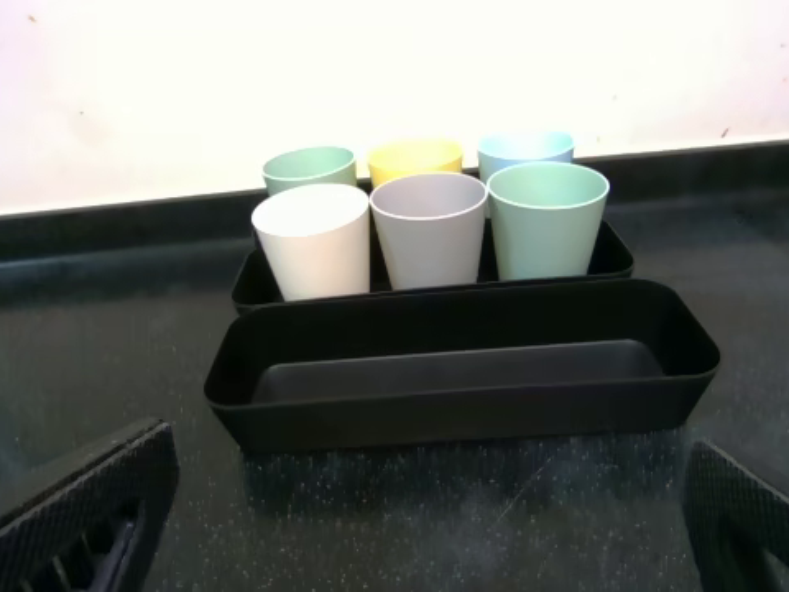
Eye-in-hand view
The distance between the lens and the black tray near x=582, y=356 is 0.337m.
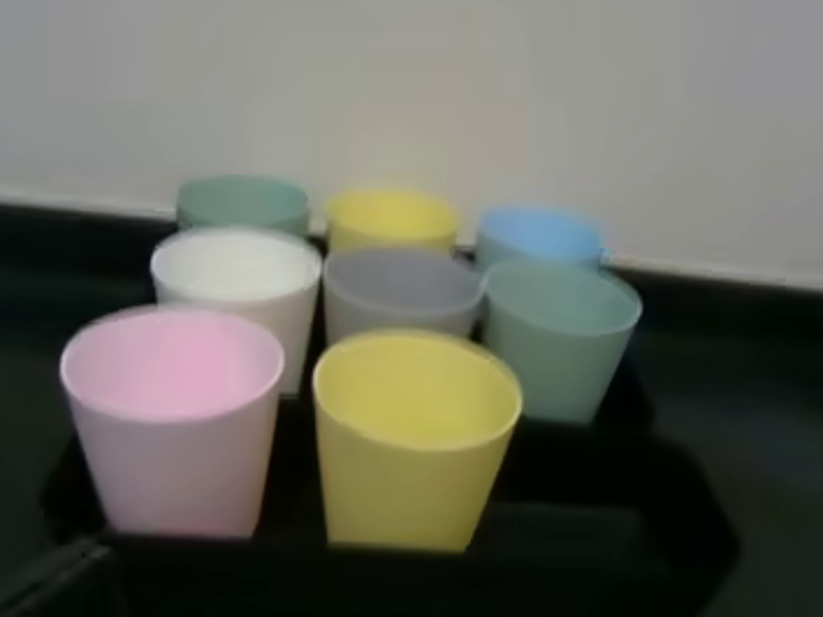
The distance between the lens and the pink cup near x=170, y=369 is 0.298m.
